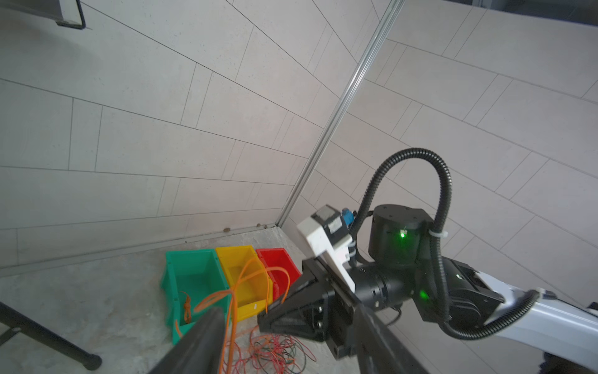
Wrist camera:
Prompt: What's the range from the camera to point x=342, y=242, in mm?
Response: 221 millimetres.

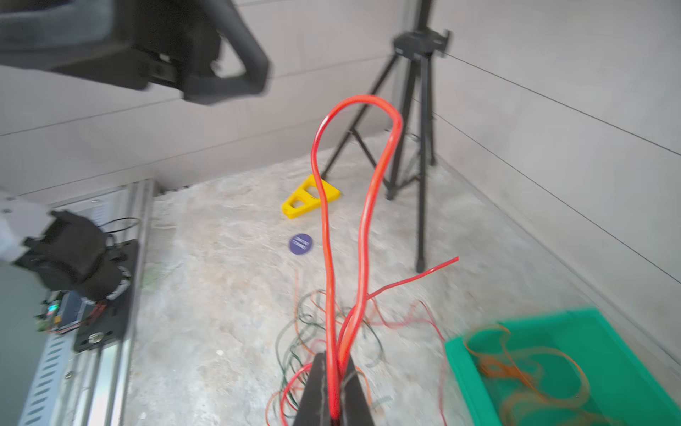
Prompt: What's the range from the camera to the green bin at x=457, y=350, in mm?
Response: 315 millimetres.

